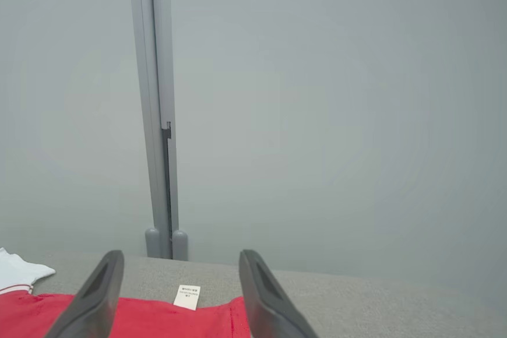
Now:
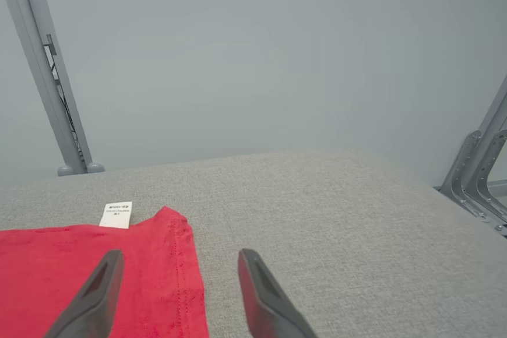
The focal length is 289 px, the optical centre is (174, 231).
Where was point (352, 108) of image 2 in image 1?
[468, 230]
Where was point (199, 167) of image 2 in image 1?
[295, 293]
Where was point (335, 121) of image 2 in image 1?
[445, 240]
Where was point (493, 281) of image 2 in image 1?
out of view
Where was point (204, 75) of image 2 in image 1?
[306, 175]
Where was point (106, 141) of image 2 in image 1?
[196, 216]
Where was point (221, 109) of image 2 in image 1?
[317, 208]
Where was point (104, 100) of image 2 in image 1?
[203, 181]
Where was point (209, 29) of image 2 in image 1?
[321, 136]
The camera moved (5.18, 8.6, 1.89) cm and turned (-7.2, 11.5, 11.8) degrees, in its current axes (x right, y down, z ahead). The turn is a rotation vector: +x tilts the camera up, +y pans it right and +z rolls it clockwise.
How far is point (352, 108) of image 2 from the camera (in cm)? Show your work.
Match in image 1: (468, 230)
Lens distortion: too large to triangulate
Depth by eye ≈ 61.0 cm
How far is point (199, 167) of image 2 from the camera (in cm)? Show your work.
Match in image 1: (295, 293)
Lens distortion: small
With the camera's turn undone = (295, 293) rotated by (7.2, -11.5, -11.8) degrees = (236, 235)
Parallax in y = 235 − 167 = 68 px
Pixels from centre = 235 − 231 = 4 px
Depth = (focal length × move down − pixels from centre × move ahead) / parallax = (289 × 8.6 − 4 × 1.89) / 68 = (2485.4 − 7.56) / 68 = 2477.84 / 68 = 36.4 cm
